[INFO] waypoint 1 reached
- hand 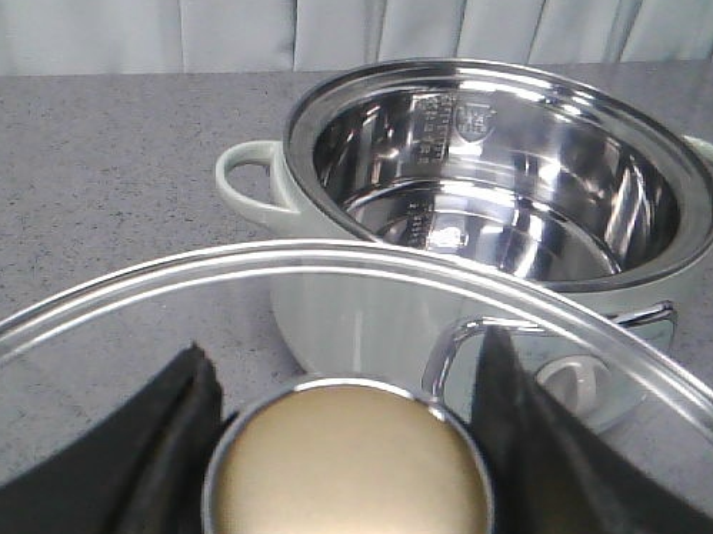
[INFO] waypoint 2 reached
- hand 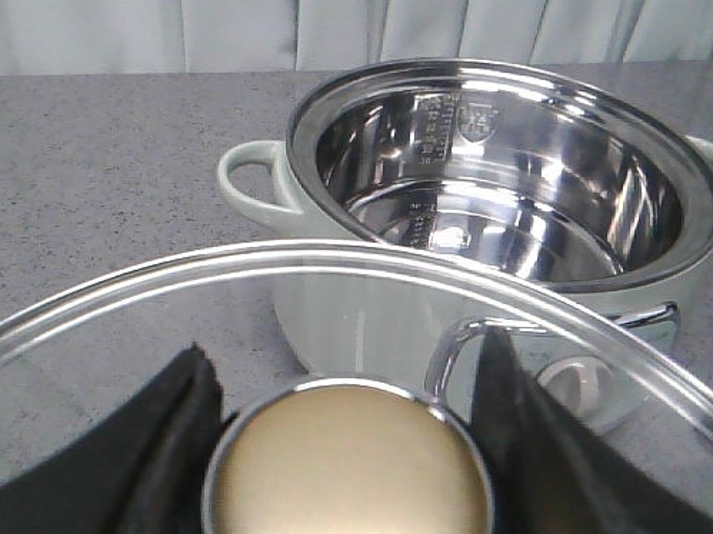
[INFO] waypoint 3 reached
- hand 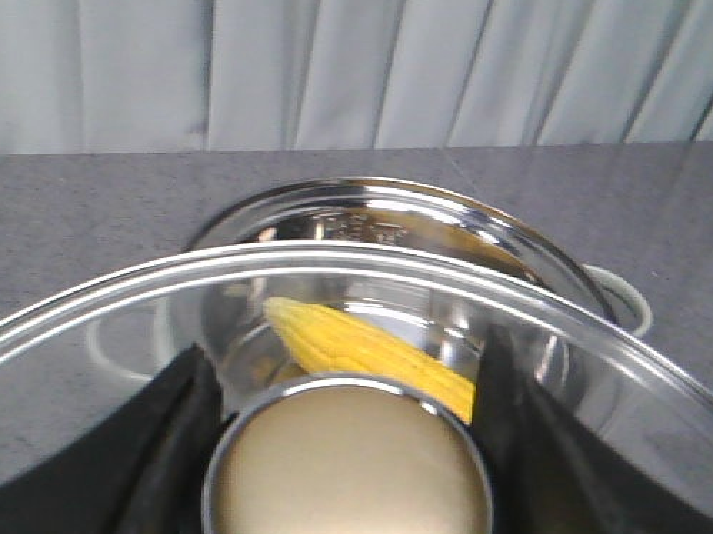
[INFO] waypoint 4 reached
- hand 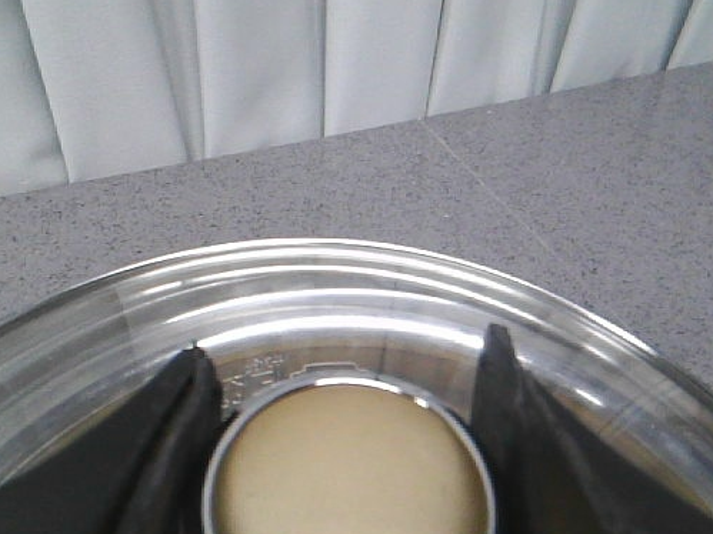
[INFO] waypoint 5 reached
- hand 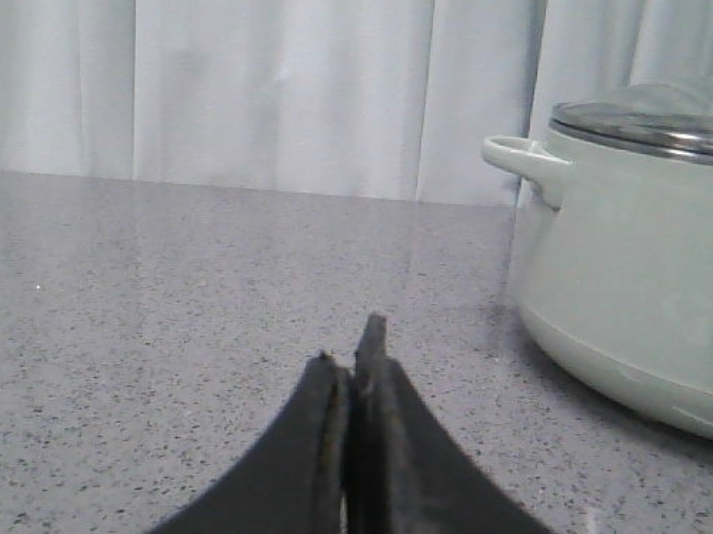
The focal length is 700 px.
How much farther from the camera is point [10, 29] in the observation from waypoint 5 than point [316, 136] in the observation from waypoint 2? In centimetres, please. 32.5cm
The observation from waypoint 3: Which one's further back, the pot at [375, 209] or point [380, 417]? the pot at [375, 209]
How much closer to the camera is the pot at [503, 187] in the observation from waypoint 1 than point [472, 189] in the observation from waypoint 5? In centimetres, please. 30.1cm
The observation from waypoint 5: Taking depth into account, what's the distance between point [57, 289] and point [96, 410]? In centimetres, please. about 16.5cm
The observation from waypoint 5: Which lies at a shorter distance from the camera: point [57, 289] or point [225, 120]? point [57, 289]
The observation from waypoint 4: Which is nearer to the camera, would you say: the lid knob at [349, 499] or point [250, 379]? the lid knob at [349, 499]
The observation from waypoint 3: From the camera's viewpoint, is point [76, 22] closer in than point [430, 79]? yep
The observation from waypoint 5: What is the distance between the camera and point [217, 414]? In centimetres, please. about 32.6cm
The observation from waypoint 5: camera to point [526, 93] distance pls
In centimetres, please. about 75.0cm
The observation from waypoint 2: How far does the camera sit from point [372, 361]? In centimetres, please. about 24.8cm
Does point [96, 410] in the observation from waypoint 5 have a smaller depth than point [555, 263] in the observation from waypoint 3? yep
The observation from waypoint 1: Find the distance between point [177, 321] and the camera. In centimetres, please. about 42.7cm
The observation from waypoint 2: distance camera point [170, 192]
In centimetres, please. about 55.7cm
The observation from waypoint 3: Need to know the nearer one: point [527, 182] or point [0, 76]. point [0, 76]
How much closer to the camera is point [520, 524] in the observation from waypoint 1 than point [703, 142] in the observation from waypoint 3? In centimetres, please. 86.8cm
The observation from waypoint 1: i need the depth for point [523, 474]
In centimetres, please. about 9.6cm
